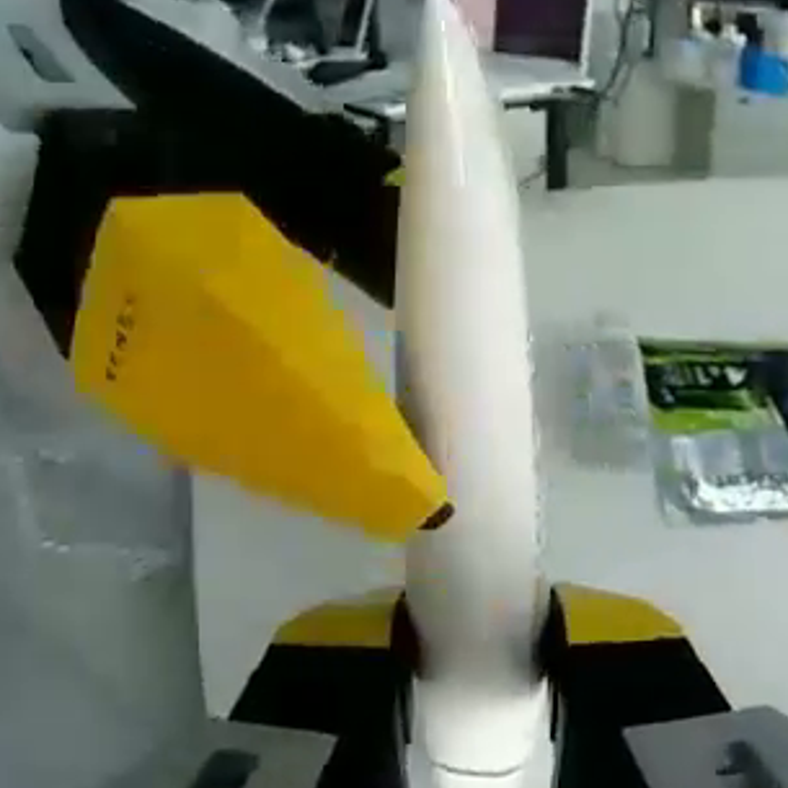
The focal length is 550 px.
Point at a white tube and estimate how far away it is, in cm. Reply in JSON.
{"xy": [463, 311], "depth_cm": 7.9}
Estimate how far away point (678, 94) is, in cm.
314.9
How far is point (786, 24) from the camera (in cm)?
311.4
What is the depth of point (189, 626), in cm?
17.8
